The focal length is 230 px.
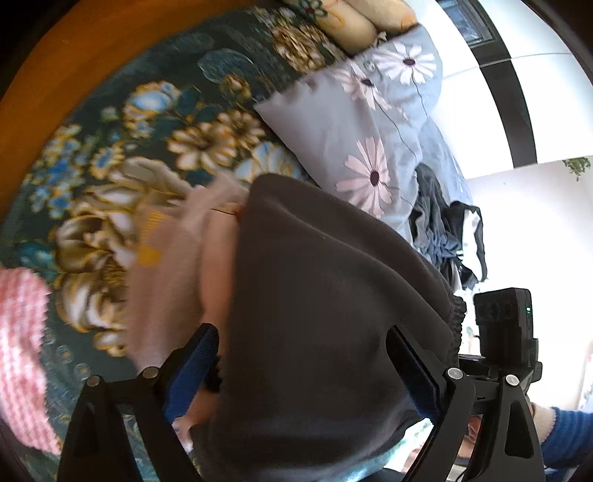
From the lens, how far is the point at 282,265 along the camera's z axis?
136 mm

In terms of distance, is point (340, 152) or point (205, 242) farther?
point (340, 152)

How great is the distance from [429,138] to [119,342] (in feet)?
3.839

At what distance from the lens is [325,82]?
0.343 m

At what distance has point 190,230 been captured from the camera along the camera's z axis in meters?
0.153

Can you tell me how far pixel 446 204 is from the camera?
62.0 centimetres

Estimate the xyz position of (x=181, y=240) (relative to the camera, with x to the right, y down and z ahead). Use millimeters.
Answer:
(-85, -13, 151)

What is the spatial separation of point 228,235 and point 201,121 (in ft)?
0.694

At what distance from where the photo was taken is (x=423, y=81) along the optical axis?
1.596 ft

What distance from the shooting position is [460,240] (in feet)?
1.783

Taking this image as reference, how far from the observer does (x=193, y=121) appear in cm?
24.0

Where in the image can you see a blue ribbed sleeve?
[570,433]

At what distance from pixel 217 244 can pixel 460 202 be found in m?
0.721

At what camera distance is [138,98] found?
0.188 m

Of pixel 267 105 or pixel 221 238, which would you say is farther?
pixel 267 105

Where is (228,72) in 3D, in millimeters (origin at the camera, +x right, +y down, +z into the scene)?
(-116, -312, 275)

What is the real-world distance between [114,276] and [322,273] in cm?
20.4

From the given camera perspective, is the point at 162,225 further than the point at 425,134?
No
